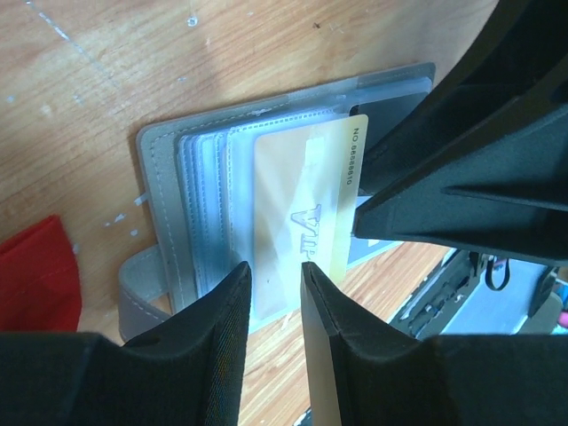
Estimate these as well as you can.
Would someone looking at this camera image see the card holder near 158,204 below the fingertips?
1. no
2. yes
1

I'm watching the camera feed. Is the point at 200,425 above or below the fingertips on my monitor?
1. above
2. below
2

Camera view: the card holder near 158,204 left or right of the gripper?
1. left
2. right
1

